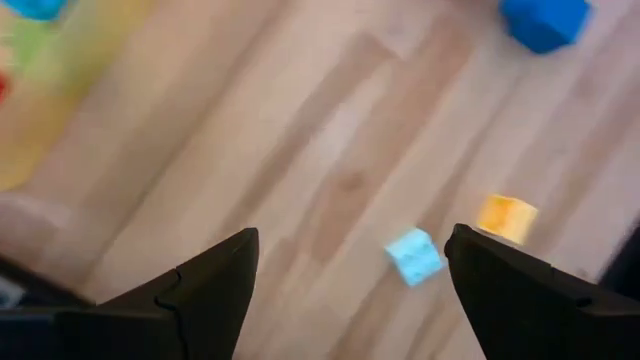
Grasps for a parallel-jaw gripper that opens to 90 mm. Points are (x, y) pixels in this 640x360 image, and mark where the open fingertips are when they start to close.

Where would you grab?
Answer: [[470, 252], [523, 181]]

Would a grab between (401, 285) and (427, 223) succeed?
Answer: Yes

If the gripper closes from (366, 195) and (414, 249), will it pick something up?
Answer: No

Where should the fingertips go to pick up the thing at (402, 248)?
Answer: [[382, 272], [436, 236]]

